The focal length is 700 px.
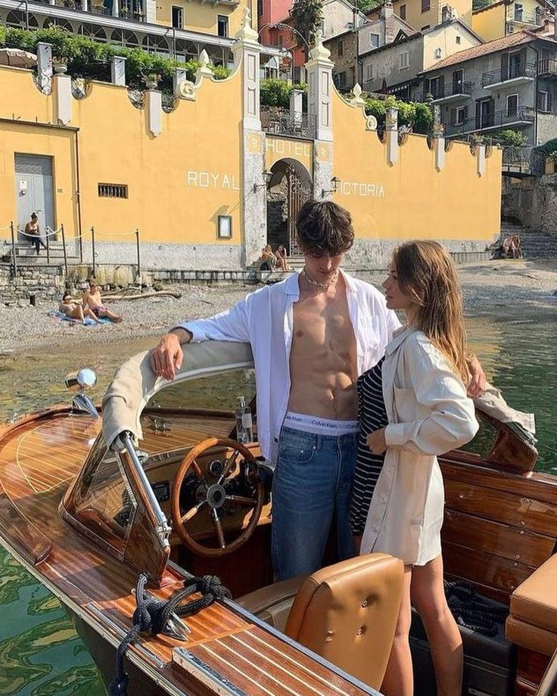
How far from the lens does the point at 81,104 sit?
23109 mm

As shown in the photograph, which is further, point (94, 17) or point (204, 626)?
point (94, 17)

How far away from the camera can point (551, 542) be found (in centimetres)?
311

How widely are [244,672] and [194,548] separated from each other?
102cm

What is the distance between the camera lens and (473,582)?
335cm

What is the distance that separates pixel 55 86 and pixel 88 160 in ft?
7.95

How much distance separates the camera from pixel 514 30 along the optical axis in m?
57.7

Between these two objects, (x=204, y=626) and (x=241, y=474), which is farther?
(x=241, y=474)

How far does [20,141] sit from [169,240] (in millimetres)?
5937

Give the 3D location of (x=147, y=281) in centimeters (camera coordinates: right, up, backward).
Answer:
(-426, 218, -2297)

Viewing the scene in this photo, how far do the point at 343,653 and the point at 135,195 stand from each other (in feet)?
77.2

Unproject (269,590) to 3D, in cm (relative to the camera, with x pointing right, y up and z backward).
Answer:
(-4, -100, -290)

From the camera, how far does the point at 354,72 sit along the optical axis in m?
55.2

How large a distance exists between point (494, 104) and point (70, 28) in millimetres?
27812

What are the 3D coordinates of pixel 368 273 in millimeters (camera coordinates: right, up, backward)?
(3832, 3159, -29844)

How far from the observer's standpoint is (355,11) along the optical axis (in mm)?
58844

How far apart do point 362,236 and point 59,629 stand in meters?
27.6

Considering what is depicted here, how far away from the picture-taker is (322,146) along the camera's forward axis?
1148 inches

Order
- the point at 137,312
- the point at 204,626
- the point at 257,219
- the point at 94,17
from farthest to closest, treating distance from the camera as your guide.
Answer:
the point at 94,17 → the point at 257,219 → the point at 137,312 → the point at 204,626

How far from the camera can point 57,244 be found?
22.6m

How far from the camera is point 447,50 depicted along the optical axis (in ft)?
171

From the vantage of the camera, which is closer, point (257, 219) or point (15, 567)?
point (15, 567)

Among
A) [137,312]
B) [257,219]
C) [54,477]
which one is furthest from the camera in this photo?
[257,219]
